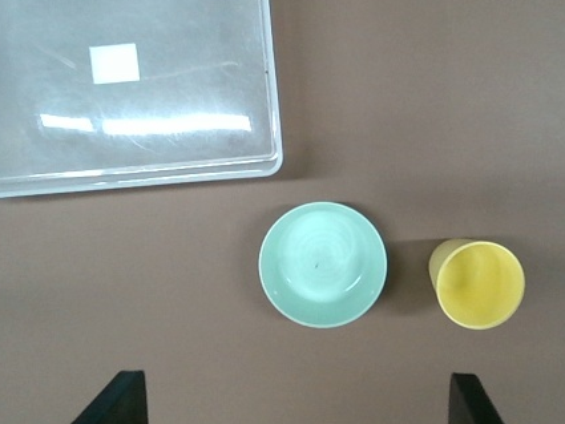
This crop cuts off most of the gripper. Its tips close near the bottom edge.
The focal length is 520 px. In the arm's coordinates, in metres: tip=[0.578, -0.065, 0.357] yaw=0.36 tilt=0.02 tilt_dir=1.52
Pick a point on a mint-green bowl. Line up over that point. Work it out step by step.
Mint-green bowl: pixel (323, 259)
Going straight down, the gripper lands at: (317, 247)
Offset right in the picture ≈ 0.006 m
Offset up in the picture ≈ -0.013 m
Picture right, in the arm's axes = (cos(yaw), sin(yaw)) = (cos(0.36), sin(0.36)) = (0.936, 0.352)
Picture up, in the arm's axes = (-sin(yaw), cos(yaw)) = (-0.352, 0.936)
Move = offset right · picture right + offset up · picture up = 0.006 · (0.936, 0.352) + (-0.013) · (-0.352, 0.936) = (0.010, -0.010) m
New position = tip + move = (0.578, -0.065) + (0.010, -0.010) = (0.588, -0.075) m
Distance to move = √(0.010² + (-0.010)²) = 0.014 m
Lined up before moving (within 0.02 m)? 0.014 < 0.02, so yes
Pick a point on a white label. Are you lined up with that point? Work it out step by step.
White label: pixel (114, 63)
Going straight down, the gripper lands at: (317, 247)
Offset right in the picture ≈ -0.194 m
Offset up in the picture ≈ 0.186 m
Picture right, in the arm's axes = (cos(yaw), sin(yaw)) = (cos(0.36), sin(0.36)) = (0.936, 0.352)
Picture up, in the arm's axes = (-sin(yaw), cos(yaw)) = (-0.352, 0.936)
Move = offset right · picture right + offset up · picture up = -0.194 · (0.936, 0.352) + 0.186 · (-0.352, 0.936) = (-0.247, 0.106) m
New position = tip + move = (0.578, -0.065) + (-0.247, 0.106) = (0.331, 0.041) m
Distance to move = √((-0.247)² + 0.106²) = 0.269 m
Lined up (within 0.02 m)? 0.269 ≥ 0.02, so no
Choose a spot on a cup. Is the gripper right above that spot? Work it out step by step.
Cup: pixel (477, 277)
Going straight down, the gripper lands at: (317, 247)
Offset right in the picture ≈ 0.160 m
Offset up in the picture ≈ -0.032 m
Picture right, in the arm's axes = (cos(yaw), sin(yaw)) = (cos(0.36), sin(0.36)) = (0.936, 0.352)
Picture up, in the arm's axes = (-sin(yaw), cos(yaw)) = (-0.352, 0.936)
Move = offset right · picture right + offset up · picture up = 0.160 · (0.936, 0.352) + (-0.032) · (-0.352, 0.936) = (0.161, 0.026) m
New position = tip + move = (0.578, -0.065) + (0.161, 0.026) = (0.739, -0.039) m
Distance to move = √(0.161² + 0.026²) = 0.163 m
Lined up (within 0.02 m)? 0.163 ≥ 0.02, so no
